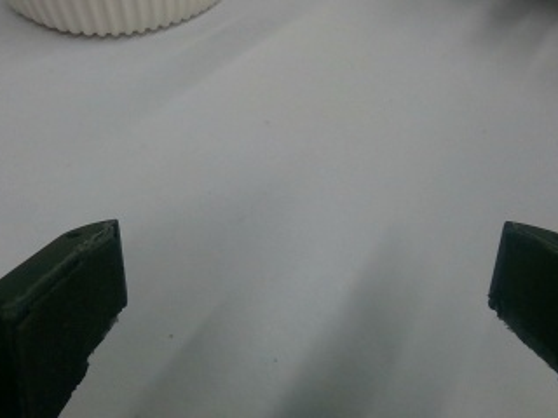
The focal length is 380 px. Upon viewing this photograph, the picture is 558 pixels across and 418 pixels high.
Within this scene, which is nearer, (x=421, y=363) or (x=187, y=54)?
(x=421, y=363)

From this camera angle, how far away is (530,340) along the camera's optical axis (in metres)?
0.080

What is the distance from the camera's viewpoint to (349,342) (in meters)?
0.133

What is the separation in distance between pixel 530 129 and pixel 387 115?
83mm

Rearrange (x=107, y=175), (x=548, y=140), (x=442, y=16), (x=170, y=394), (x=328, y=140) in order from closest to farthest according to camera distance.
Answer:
(x=170, y=394) < (x=107, y=175) < (x=328, y=140) < (x=548, y=140) < (x=442, y=16)

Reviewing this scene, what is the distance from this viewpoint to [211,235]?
150 mm

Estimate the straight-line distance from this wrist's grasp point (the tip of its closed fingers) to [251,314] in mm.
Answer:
40

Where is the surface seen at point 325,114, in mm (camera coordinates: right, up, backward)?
(24, 49, -198)

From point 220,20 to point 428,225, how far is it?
0.176 meters

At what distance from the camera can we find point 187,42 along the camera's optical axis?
8.59 inches

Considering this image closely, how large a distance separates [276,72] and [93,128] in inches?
3.97

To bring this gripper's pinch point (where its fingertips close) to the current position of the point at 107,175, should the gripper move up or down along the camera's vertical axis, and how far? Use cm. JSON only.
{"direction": "up", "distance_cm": 2.2}

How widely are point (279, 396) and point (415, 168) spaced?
12.2 cm

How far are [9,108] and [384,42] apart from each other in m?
0.214

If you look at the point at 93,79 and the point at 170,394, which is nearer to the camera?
the point at 170,394

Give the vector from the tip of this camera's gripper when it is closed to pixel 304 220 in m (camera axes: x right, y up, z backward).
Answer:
(0.002, 0.003, -0.046)

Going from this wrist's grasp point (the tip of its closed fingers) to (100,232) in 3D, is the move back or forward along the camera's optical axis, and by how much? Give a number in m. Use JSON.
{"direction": "back", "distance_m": 0.035}

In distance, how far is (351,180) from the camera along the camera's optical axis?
17.5 cm

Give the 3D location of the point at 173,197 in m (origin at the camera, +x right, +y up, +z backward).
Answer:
(-0.044, 0.005, -0.157)

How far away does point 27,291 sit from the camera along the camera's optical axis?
0.191 ft

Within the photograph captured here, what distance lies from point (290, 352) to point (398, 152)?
0.113 metres

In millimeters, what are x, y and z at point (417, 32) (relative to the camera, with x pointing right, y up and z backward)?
(94, 120, -256)

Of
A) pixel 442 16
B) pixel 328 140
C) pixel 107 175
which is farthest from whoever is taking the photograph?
pixel 442 16

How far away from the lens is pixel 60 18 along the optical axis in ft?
0.650

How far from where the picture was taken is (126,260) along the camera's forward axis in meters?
0.139

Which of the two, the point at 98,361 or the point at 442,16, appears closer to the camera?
the point at 98,361

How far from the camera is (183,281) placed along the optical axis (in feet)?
0.452
